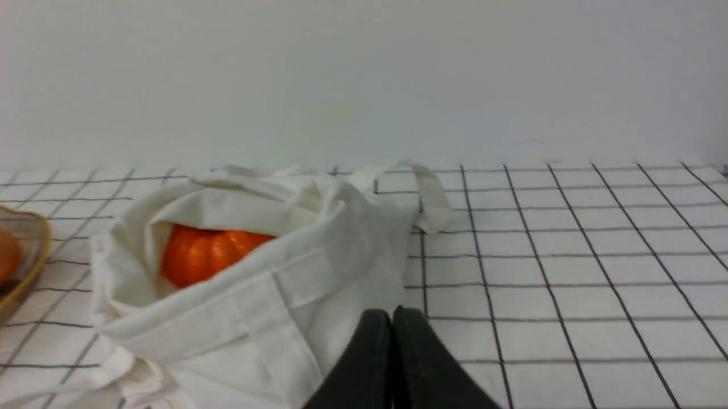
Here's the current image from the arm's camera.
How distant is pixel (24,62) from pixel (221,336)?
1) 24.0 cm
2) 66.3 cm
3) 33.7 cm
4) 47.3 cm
4)
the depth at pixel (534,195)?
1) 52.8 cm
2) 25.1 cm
1)
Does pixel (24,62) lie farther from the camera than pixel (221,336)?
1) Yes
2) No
1)
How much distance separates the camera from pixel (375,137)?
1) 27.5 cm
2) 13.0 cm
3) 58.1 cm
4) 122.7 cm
3)
